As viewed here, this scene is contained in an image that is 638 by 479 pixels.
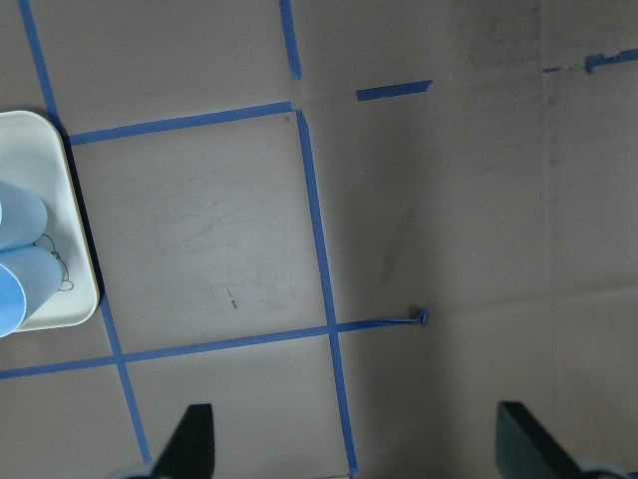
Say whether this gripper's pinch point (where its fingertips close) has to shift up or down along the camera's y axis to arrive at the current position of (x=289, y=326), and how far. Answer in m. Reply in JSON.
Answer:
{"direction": "down", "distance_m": 0.038}

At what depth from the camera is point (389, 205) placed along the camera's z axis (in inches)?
18.78

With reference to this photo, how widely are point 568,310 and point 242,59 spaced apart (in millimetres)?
435

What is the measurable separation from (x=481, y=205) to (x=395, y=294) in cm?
13.1

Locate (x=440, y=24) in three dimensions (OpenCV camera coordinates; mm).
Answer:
(111, -203, 436)

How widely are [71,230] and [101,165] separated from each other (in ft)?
0.248

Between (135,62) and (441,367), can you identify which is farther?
(441,367)

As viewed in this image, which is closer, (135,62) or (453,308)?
(135,62)

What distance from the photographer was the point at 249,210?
0.476 meters

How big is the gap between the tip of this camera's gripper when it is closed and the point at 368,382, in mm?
383

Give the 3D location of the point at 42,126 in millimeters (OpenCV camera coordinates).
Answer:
(-274, -110, 448)

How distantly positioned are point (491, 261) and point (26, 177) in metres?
0.488

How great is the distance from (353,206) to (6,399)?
0.452 metres

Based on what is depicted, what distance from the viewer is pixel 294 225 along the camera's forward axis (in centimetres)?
48.1

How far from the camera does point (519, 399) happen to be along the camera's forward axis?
0.535 metres

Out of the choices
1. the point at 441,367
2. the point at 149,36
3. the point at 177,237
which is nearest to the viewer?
the point at 149,36

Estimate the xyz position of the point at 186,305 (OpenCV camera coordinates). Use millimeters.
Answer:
(-148, 72, 500)

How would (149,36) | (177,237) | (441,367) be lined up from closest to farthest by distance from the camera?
(149,36), (177,237), (441,367)

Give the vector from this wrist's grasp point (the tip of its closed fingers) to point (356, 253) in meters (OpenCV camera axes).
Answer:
(0.023, -0.043, 0.329)

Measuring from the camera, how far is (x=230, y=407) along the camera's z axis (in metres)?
0.531

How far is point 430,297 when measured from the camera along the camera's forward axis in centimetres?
50.3

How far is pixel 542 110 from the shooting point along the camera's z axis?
0.457 meters

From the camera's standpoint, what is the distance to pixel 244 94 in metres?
0.449

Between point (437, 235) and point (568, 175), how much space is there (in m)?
0.146

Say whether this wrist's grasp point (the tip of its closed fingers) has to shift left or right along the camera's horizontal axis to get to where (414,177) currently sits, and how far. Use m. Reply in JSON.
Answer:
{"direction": "right", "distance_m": 0.081}

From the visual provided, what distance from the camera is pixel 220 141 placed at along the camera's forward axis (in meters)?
0.459

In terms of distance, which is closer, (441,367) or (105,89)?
(105,89)
